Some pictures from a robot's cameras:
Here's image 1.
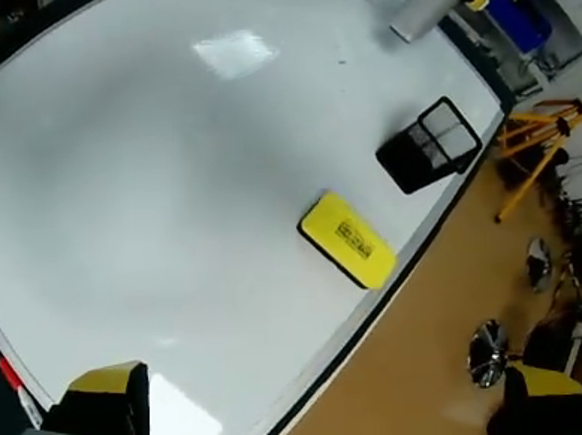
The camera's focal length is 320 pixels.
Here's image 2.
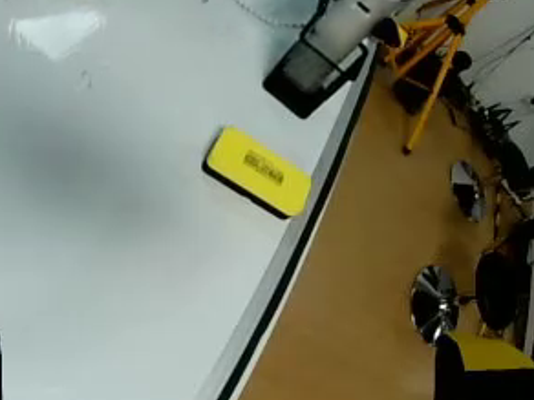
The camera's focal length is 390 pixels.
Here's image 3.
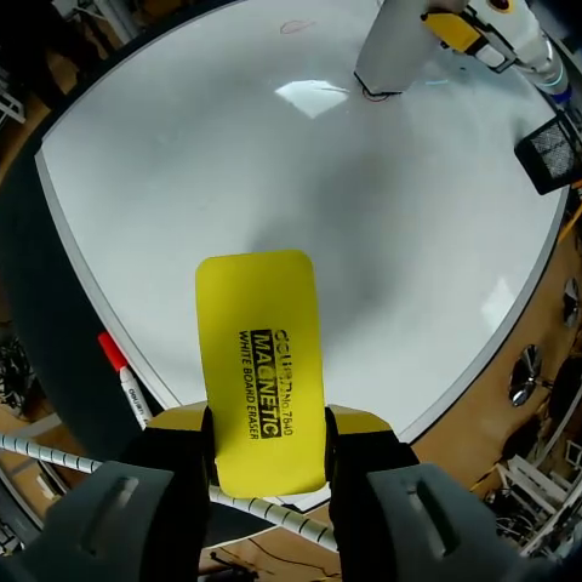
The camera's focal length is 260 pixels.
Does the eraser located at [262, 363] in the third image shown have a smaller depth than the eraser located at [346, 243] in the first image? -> Yes.
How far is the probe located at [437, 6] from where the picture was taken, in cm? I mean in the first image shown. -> Approx. 29.3 cm.
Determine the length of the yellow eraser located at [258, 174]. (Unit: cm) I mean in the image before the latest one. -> Approx. 11.5 cm.
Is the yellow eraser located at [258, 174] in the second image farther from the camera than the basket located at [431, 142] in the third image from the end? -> Yes.
